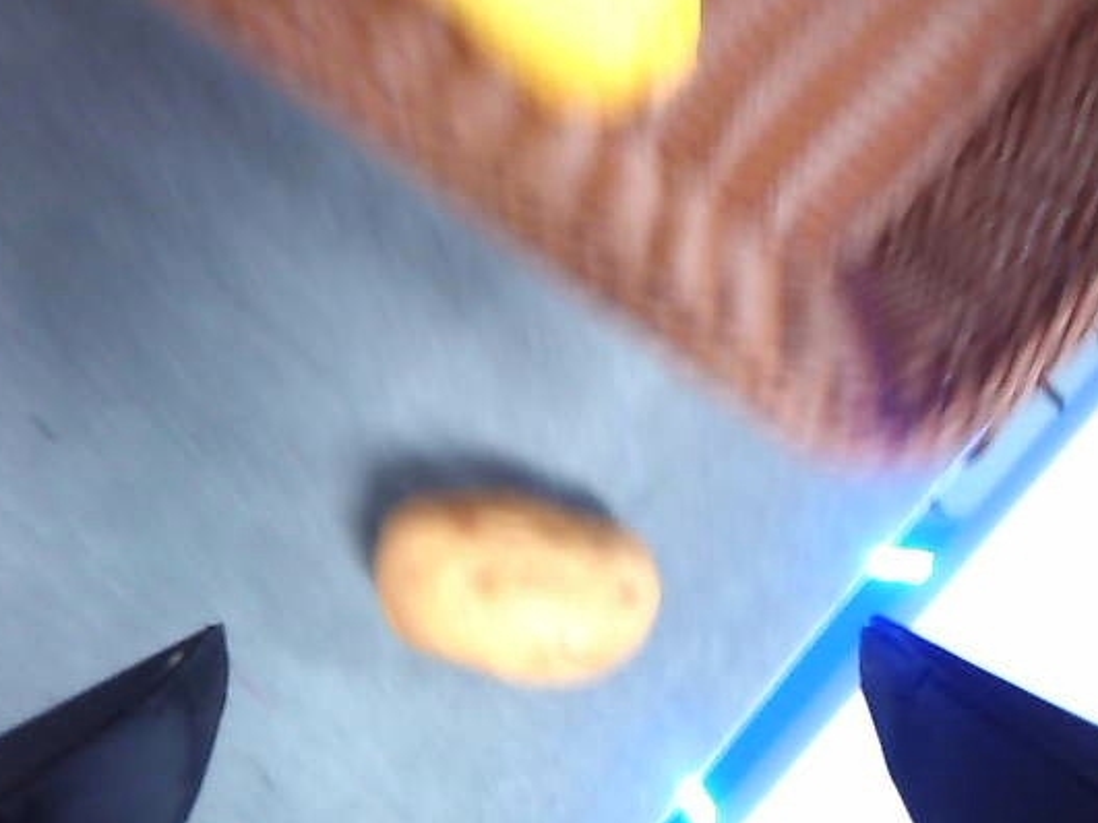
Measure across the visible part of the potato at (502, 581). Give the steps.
Physical span ≈ 9.5 cm
Endpoints: (371, 543), (651, 625)
Span in the image = √((651 - 371)² + (625 - 543)²) = 292 px
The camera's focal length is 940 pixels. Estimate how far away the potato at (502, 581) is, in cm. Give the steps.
Distance = focal length × physical span / span in the image = 940 × 9.5 / 292 = 30.6 cm
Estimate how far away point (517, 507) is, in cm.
31.0
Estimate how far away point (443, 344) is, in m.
0.33
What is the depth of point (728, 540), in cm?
34.8
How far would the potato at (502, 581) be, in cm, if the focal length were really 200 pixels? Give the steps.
Distance = focal length × physical span / span in the image = 200 × 9.5 / 292 = 6.5 cm
